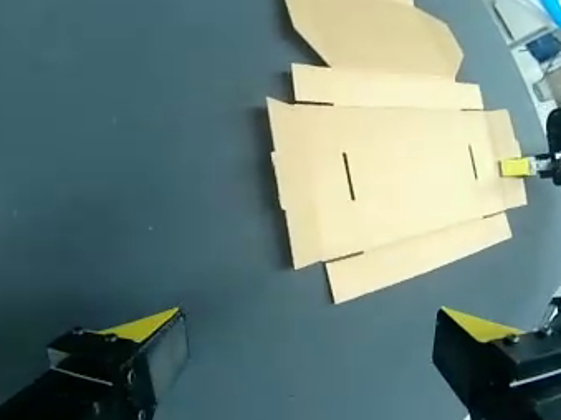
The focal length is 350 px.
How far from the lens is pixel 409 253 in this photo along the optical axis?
0.34 m

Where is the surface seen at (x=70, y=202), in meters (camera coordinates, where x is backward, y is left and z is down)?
(-0.211, 0.147, -0.004)

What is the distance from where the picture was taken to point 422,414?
307mm

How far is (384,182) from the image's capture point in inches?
13.24

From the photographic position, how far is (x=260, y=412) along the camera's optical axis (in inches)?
9.42

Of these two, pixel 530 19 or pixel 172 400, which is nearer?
pixel 172 400

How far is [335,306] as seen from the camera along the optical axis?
0.939 feet

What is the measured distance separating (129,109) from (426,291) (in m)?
0.33

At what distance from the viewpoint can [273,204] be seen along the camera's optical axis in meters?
0.28

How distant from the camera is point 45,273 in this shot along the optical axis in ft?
0.64

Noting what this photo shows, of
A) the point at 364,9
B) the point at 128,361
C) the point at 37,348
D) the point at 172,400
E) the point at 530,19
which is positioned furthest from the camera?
the point at 530,19

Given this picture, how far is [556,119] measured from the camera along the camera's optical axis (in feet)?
1.25

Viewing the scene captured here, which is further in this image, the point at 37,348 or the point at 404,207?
the point at 404,207

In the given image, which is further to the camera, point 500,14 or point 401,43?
point 500,14

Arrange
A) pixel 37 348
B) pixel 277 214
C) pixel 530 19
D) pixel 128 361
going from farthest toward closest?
pixel 530 19, pixel 277 214, pixel 37 348, pixel 128 361

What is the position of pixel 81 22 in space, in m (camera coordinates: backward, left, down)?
(-0.230, 0.173, -0.156)

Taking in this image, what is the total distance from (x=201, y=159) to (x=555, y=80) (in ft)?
13.41

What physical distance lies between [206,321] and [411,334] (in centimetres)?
20.6

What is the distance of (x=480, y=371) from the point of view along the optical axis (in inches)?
3.04

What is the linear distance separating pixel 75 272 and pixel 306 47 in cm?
29.4

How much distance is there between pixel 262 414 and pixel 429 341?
194 mm

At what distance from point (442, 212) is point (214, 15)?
32.4cm

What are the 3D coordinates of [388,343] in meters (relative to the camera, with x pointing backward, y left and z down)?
(-0.304, -0.100, 0.128)
